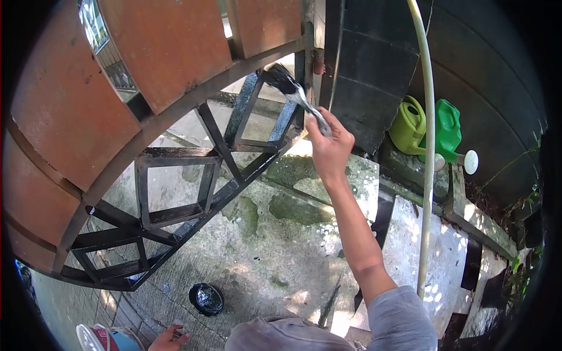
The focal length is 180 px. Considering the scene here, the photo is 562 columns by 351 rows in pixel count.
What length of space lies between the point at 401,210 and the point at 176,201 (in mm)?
1020

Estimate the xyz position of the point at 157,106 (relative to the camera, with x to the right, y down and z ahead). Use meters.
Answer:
(-0.165, -0.094, 0.192)

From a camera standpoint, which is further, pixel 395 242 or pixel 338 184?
pixel 395 242

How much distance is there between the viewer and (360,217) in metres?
0.31

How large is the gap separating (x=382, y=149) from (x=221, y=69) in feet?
2.40

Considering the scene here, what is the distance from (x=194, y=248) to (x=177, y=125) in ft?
2.14

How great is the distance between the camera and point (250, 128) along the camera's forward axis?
2.422 feet

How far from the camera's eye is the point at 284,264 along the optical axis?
559 mm

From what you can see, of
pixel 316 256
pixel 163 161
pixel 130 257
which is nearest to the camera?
pixel 163 161

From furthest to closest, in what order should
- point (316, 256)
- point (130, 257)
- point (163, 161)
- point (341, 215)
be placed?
point (130, 257), point (316, 256), point (341, 215), point (163, 161)

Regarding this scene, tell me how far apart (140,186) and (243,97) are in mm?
260

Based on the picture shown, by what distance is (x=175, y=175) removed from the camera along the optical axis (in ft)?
2.49

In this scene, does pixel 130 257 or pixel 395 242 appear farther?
pixel 130 257

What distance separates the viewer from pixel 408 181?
0.68m

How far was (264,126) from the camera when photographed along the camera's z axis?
2.375 feet

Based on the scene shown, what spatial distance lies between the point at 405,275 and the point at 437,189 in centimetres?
40.5

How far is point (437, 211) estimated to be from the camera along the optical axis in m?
0.64

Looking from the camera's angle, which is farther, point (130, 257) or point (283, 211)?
point (130, 257)

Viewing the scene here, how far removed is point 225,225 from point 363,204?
0.50 meters

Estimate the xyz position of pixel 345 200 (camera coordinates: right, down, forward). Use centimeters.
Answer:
(11.9, 4.5, 30.3)

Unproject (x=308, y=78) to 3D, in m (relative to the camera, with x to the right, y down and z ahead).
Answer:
(0.079, -0.254, 0.422)

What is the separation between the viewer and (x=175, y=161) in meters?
0.28

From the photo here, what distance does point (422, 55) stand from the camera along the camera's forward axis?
0.18 m
